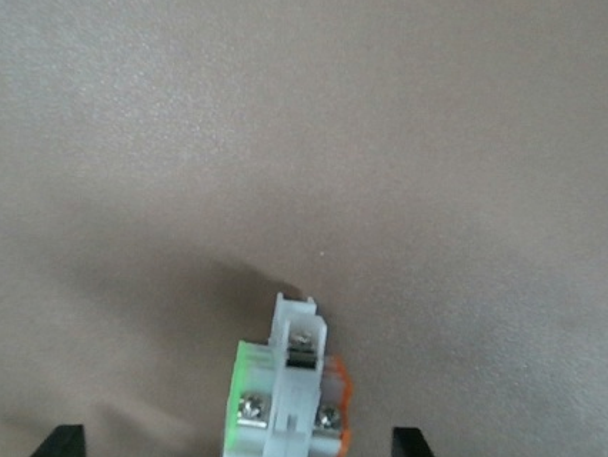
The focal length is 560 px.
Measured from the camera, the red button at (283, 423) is 13.5 centimeters away.
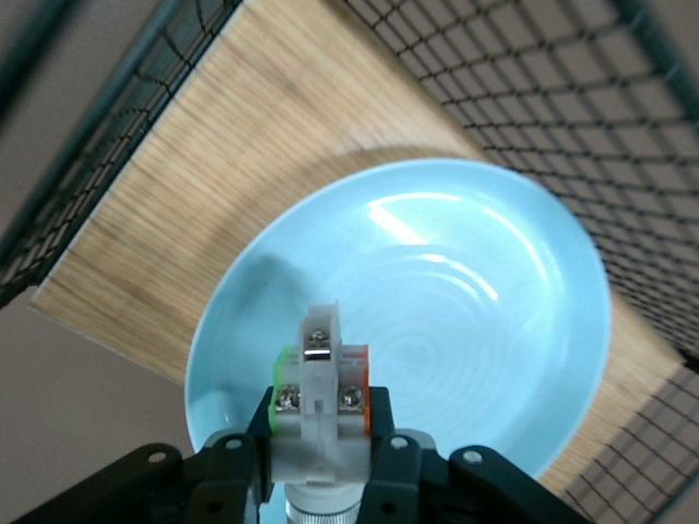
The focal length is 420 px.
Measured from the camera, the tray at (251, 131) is 15.3 centimeters away.
